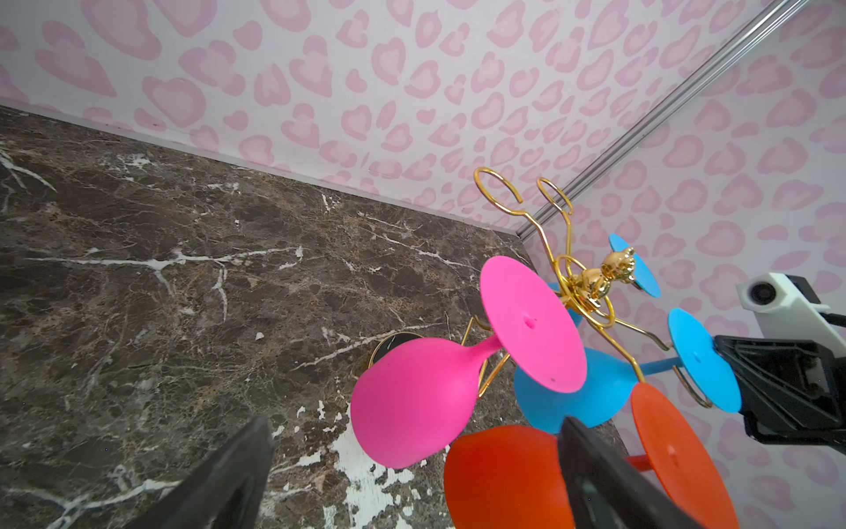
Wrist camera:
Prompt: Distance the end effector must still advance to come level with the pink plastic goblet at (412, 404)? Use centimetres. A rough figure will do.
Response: 8 centimetres.

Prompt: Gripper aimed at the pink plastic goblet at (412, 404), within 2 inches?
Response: No.

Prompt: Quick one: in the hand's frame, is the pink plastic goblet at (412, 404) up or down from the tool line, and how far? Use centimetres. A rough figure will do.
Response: Down 9 centimetres.

